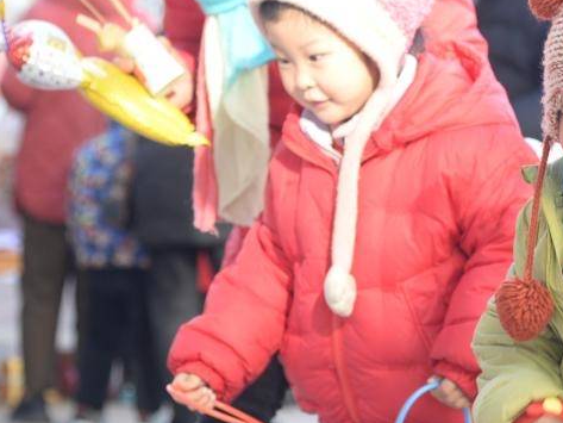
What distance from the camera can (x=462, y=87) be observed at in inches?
283

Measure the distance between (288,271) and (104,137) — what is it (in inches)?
396

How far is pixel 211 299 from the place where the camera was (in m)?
7.21

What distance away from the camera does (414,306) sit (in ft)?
22.8

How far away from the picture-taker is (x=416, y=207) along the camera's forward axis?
696 centimetres

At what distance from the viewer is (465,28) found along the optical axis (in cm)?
768

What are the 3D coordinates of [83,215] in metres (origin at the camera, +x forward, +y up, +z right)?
(17.26, -0.02, -0.88)

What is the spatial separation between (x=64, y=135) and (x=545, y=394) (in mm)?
12661

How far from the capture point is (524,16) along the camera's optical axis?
503 inches

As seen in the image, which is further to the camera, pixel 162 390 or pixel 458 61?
pixel 162 390

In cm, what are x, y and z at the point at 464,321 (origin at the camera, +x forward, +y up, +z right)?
(662, -19, 32)

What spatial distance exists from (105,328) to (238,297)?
34.6 feet

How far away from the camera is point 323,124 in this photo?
282 inches

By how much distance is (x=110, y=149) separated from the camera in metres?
17.1

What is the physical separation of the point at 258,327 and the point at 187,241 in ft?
30.7

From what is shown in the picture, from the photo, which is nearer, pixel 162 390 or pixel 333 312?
pixel 333 312

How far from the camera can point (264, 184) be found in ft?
25.6

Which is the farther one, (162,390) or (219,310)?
(162,390)

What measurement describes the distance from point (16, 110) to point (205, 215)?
1088 cm

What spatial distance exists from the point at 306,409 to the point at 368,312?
1.40 feet

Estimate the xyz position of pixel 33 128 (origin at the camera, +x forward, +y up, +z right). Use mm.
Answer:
(18391, 397, -1179)
